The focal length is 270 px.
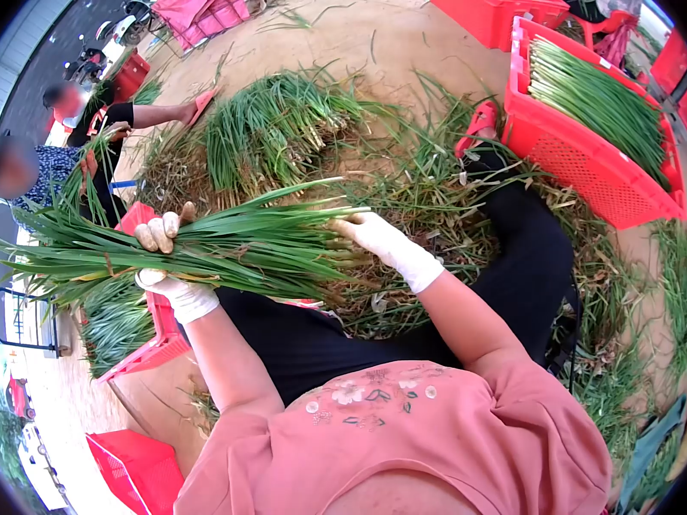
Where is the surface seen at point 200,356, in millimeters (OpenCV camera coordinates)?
(-187, 130, 294)

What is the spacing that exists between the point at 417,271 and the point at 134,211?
761 mm

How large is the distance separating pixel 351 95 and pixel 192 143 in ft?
2.338

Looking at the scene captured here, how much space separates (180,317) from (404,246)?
12.75 inches

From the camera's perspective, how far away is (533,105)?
0.375 metres

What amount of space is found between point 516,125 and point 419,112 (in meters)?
0.361

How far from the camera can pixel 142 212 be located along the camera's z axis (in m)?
0.564

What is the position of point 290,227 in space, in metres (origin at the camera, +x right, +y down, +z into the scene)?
(-0.076, -0.042, 0.370)

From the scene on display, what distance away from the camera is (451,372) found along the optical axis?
0.245m

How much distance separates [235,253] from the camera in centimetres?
28.0

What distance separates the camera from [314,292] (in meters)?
0.422

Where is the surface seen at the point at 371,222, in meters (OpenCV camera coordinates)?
(0.042, -0.052, 0.394)

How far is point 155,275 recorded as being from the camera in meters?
0.218

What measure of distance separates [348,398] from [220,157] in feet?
2.962

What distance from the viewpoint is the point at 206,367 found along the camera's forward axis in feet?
0.965

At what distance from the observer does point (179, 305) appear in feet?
0.929

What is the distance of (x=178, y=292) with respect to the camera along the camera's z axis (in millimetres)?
275

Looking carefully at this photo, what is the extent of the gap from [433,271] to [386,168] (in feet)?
1.546
